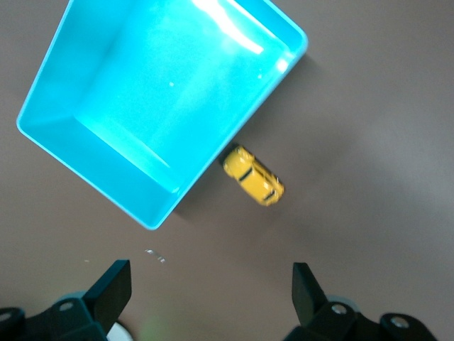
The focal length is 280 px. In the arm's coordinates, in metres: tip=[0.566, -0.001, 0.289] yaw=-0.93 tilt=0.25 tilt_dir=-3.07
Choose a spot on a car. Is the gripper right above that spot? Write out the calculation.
Car: pixel (255, 176)
Where the gripper would land: (246, 161)
Error right in the picture ≈ 0.012 m
Error up in the picture ≈ -0.022 m
Picture right, in the arm's axes = (cos(yaw), sin(yaw)) = (cos(-0.93), sin(-0.93)) = (0.598, -0.802)
Picture up, in the arm's axes = (-sin(yaw), cos(yaw)) = (0.802, 0.598)
Move = error right × picture right + error up × picture up = 0.012 × (0.598, -0.802) + (-0.022) × (0.802, 0.598) = (-0.010, -0.023) m
New position = tip + move = (0.566, -0.001) + (-0.010, -0.023) = (0.556, -0.024) m
Length of the move = √((-0.010)² + (-0.023)²) = 0.025 m
Lined up (within 0.02 m)? 0.025 ≥ 0.02, so no
